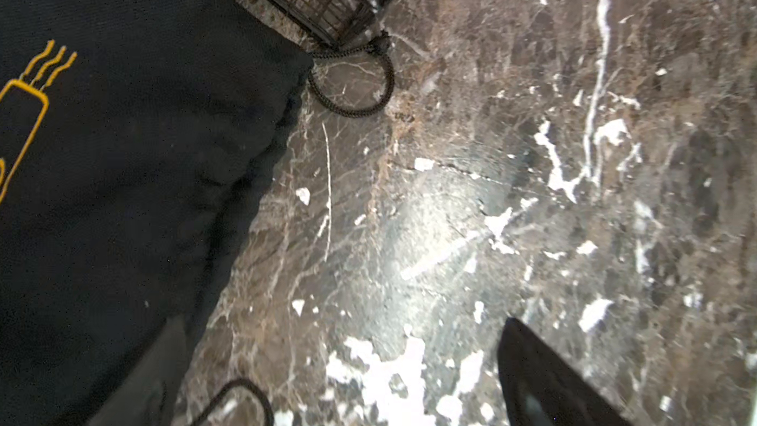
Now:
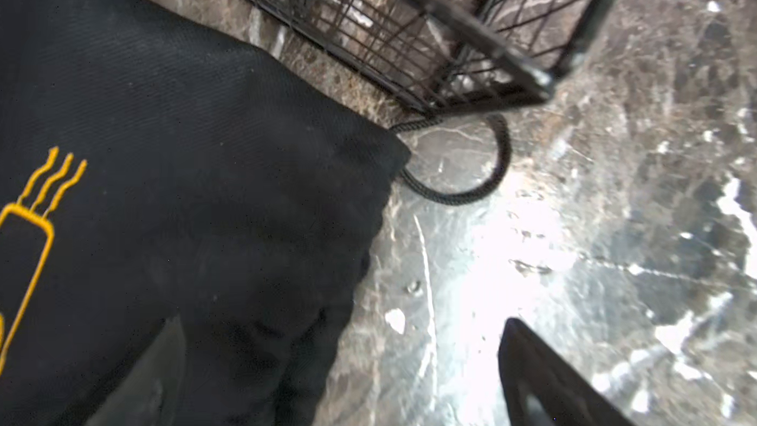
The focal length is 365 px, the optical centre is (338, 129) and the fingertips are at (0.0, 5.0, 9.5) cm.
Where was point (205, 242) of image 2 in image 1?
[164, 117]
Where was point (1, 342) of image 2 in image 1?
[2, 179]
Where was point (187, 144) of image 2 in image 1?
[155, 45]
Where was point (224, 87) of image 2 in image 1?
[186, 7]
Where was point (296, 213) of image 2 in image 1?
[232, 98]
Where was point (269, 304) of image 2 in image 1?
[209, 161]
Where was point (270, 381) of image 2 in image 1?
[206, 220]
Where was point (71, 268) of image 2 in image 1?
[60, 130]
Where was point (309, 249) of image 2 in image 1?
[240, 122]
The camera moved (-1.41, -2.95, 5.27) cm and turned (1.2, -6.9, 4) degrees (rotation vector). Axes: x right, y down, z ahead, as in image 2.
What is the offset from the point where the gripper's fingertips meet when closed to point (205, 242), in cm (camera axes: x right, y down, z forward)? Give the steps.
In image 1: (164, 117)
Lens distortion: small, but non-square pixels can throw off triangulation
Depth ≈ 10.7 cm
Right of the camera ≈ -3.9 cm
Down from the camera ≈ 3.1 cm
Offset = (right, down, depth) - fingertips = (-3.9, 3.1, 10.7) - (0.0, 5.0, 9.5) = (-3.9, -1.9, 1.2) cm
If I closed now, would that point be between the fingertips? no
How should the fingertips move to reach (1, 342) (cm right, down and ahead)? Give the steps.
In image 1: (2, 179)
Lens distortion: small
Corrected for the turn = (2, 179) rotated by (-1.2, 6.9, -4) degrees = (78, 202)
Parallax in y = 202 - 342 = -140 px
Pixels from centre = 202 - 129 = 73 px
Depth = (focal length · move down - pixels from centre · move ahead) / parallax = (365 · (-2.95) - 73 · 5.27) / (-140) = (-1076.75 - 384.71) / (-140) = -1461.46 / (-140) = 10.4 cm
Right of the camera ≈ -9.6 cm
Down from the camera ≈ 5.7 cm
Offset = (right, down, depth) - fingertips = (-9.6, 5.7, 10.4) - (0.0, 5.0, 9.5) = (-9.6, 0.7, 0.9) cm
If I closed now, would that point be between the fingertips? no
